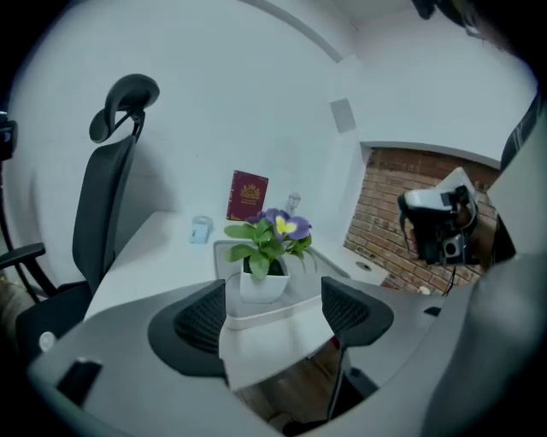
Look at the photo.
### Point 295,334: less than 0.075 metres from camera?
No.

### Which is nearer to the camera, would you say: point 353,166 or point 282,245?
Point 282,245.

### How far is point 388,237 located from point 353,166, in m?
0.519 metres.

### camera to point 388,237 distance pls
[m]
0.661 metres.

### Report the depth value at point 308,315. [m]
0.188 metres.

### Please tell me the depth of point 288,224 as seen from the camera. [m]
0.150 metres.

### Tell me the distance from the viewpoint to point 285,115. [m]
0.559 metres.

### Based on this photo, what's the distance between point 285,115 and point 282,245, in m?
0.692 metres.

